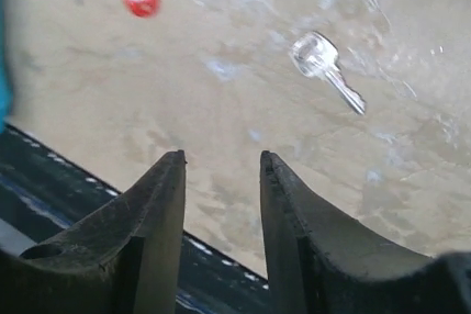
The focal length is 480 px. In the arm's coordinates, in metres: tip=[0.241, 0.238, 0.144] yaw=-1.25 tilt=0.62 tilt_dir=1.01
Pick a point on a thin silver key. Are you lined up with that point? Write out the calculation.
Thin silver key: pixel (313, 53)
Where the gripper would land if lowered straight down: (324, 73)
Gap right in the image: about -0.007 m
Gap up in the image: about 0.011 m
Image right, in the arm's axes = (cos(yaw), sin(yaw)) = (cos(-1.25), sin(-1.25)) = (0.315, -0.949)
Image up, in the arm's axes = (-sin(yaw), cos(yaw)) = (0.949, 0.315)
Move = gap right * image right + gap up * image up = -0.007 * (0.315, -0.949) + 0.011 * (0.949, 0.315) = (0.008, 0.010) m
New position = tip + move = (0.241, 0.238) + (0.008, 0.010) = (0.249, 0.248) m
Distance to move = sqrt(0.008^2 + 0.010^2) = 0.013 m
Lined up (within 0.02 m)? 0.013 < 0.02, so yes
